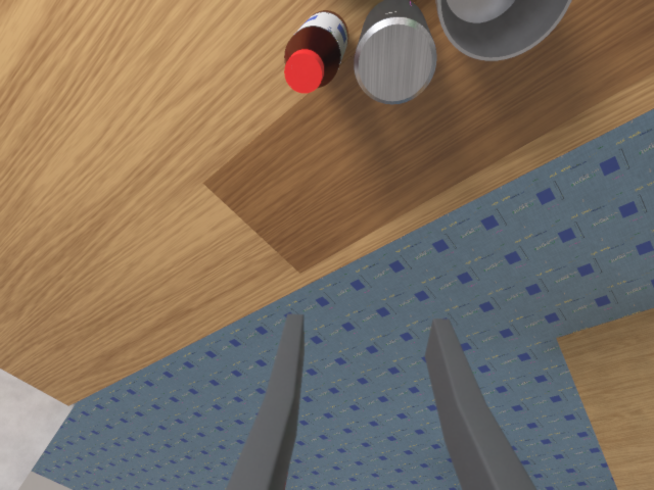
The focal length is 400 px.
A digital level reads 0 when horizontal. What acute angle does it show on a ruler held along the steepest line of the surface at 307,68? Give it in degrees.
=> ~0 degrees
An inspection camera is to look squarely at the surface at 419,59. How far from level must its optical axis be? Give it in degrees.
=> ~90 degrees
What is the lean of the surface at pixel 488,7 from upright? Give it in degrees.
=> ~90 degrees
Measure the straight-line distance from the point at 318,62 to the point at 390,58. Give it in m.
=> ~0.059 meters
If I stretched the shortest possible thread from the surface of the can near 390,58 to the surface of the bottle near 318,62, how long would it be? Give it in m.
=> ~0.014 meters
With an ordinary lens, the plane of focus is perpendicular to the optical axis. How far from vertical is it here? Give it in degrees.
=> ~51 degrees
